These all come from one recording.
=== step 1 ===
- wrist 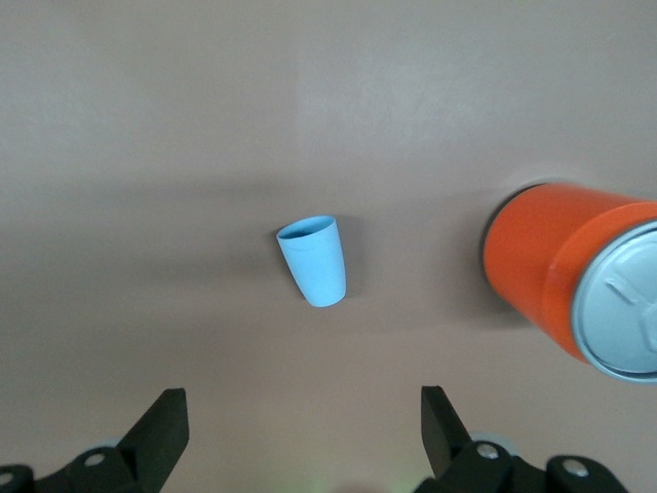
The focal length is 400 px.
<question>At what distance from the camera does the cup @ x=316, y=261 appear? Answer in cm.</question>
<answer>49.3 centimetres</answer>
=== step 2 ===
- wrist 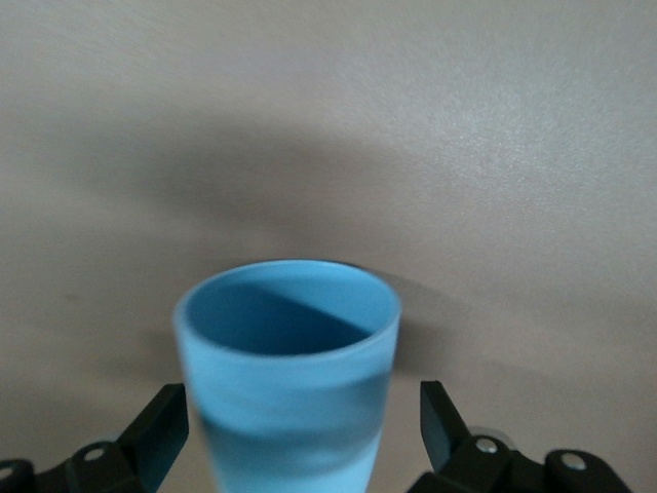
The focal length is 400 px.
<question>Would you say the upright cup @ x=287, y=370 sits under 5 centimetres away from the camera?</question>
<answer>Nope</answer>
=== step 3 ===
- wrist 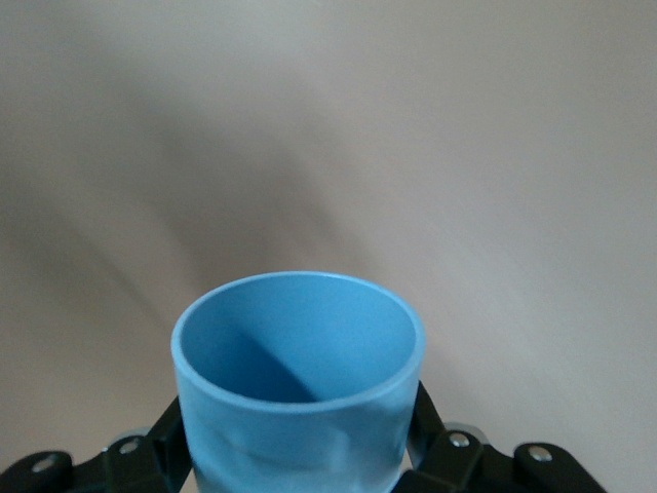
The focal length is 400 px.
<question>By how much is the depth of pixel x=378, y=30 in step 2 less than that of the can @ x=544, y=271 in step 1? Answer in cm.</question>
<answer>25.6 centimetres</answer>
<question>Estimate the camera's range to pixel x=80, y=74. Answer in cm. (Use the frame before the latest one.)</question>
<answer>15.8 centimetres</answer>
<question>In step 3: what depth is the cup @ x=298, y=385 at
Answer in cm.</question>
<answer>16.7 centimetres</answer>
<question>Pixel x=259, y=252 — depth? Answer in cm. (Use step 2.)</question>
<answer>17.2 centimetres</answer>
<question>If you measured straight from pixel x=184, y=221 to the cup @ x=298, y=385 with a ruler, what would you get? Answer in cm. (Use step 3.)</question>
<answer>17.0 centimetres</answer>
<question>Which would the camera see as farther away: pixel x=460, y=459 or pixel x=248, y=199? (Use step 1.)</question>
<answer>Pixel x=248, y=199</answer>
